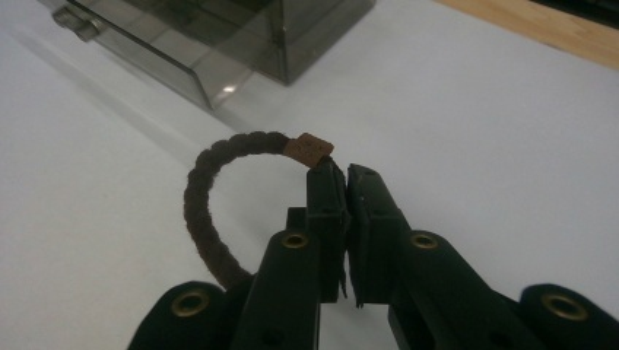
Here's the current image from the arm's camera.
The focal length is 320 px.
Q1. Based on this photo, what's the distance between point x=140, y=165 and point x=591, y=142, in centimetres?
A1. 30.1 centimetres

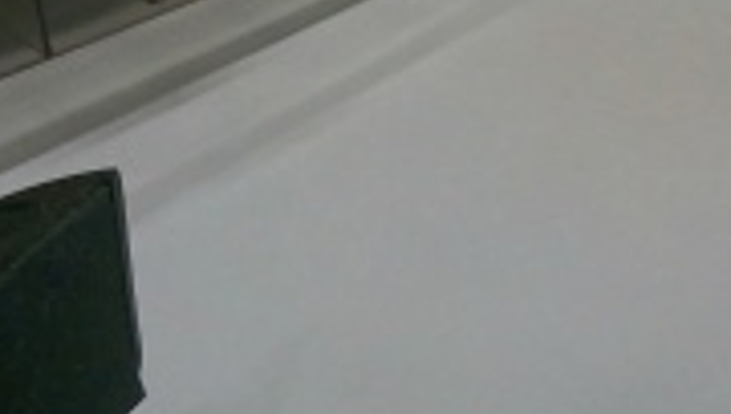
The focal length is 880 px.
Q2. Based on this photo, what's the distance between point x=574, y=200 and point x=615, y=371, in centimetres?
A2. 5.6 centimetres

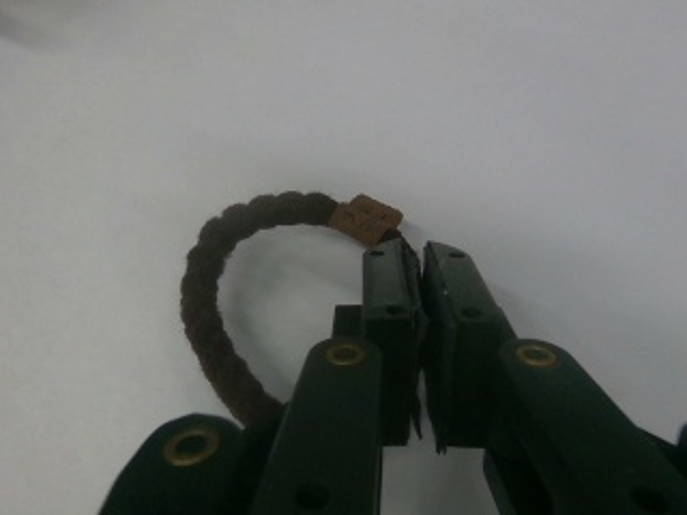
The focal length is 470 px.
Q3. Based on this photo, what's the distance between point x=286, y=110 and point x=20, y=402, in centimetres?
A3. 11.4 centimetres

